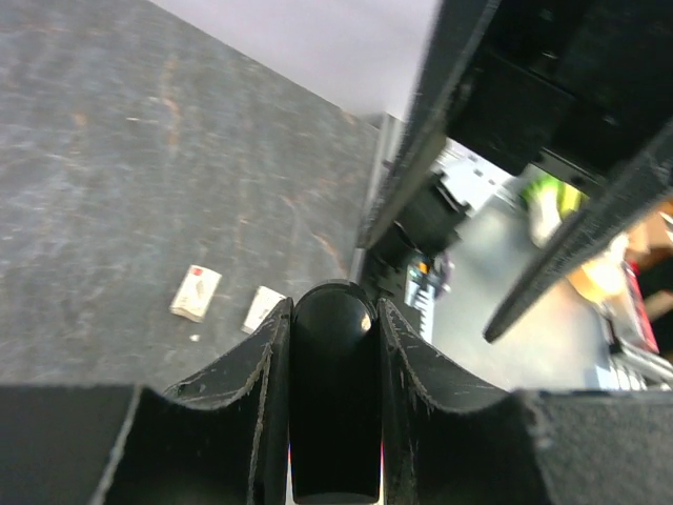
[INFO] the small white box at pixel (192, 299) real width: 3 cm
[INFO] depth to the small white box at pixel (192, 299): 42 cm
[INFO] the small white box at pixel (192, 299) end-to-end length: 5 cm
